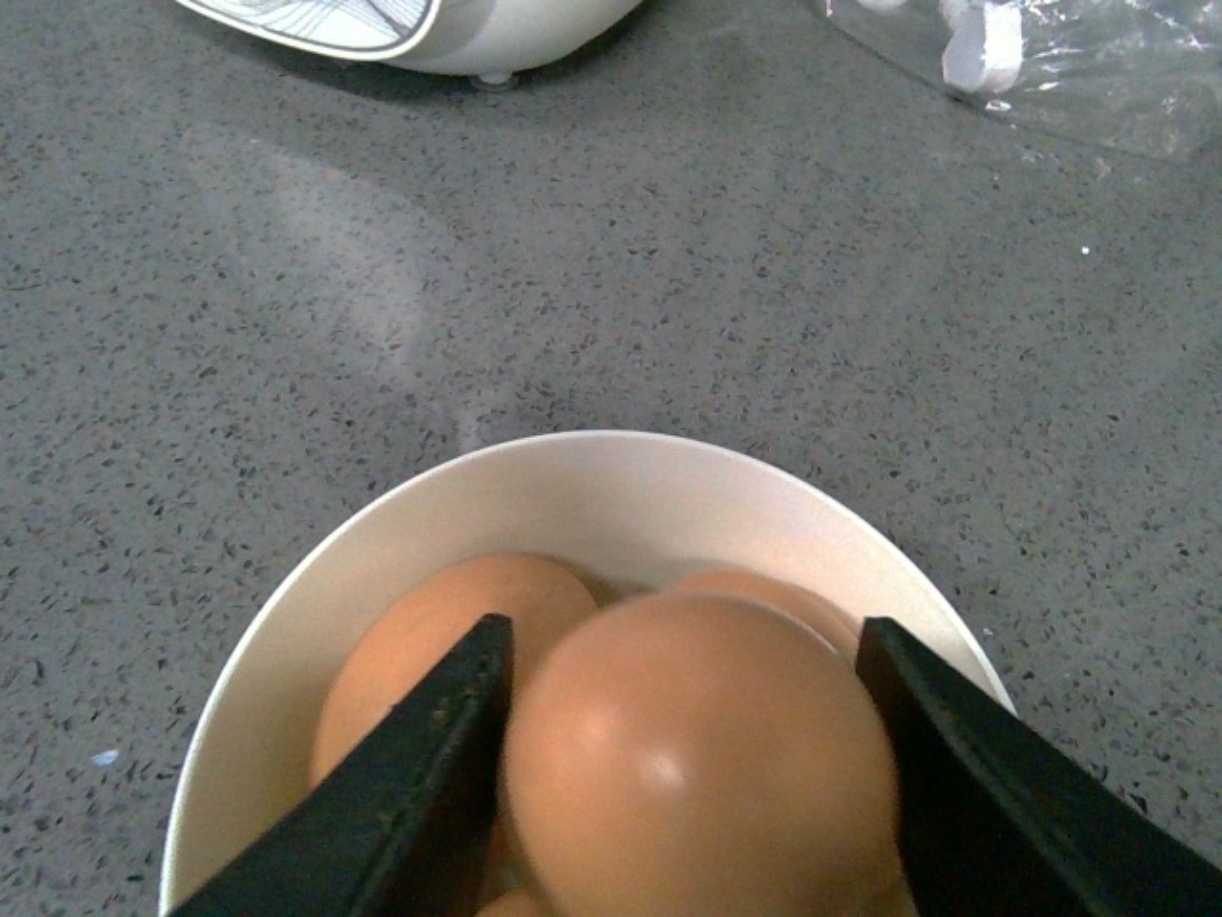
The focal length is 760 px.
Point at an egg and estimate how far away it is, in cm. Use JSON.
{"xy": [697, 765], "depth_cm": 6.9}
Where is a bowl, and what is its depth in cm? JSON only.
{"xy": [642, 511], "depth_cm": 13.6}
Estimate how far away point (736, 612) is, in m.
0.083
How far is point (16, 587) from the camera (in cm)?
16.0
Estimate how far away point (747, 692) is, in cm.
7.3
